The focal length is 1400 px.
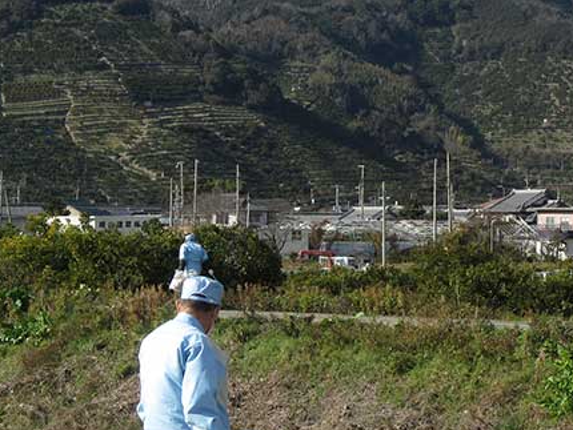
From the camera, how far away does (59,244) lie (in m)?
26.0

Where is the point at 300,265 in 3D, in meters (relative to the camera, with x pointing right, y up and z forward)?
(0.51, -1.85, 51.37)

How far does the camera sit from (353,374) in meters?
17.8

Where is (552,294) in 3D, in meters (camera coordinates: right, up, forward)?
(4.49, -1.35, 23.52)

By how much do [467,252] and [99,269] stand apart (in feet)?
22.5

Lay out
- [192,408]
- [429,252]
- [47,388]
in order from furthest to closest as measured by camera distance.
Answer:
[429,252], [47,388], [192,408]

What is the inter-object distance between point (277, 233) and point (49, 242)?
140 feet

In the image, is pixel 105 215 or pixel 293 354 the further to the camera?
pixel 105 215

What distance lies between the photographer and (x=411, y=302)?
2227 cm

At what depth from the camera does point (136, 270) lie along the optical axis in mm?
25083

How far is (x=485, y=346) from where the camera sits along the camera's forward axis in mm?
17341

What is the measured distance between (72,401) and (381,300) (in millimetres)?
5653

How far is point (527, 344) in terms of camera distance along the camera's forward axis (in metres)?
17.1

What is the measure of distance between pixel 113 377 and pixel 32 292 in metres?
4.24

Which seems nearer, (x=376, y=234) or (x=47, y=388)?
(x=47, y=388)

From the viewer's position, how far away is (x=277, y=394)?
17.8 metres

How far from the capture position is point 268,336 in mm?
19631

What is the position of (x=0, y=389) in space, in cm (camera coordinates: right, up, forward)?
(-400, -245, 1988)

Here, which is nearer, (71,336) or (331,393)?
(331,393)

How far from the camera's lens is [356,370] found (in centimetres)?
1791

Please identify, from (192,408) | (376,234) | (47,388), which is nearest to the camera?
(192,408)

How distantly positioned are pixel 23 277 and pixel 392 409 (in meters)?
9.98

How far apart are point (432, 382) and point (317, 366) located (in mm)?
1927
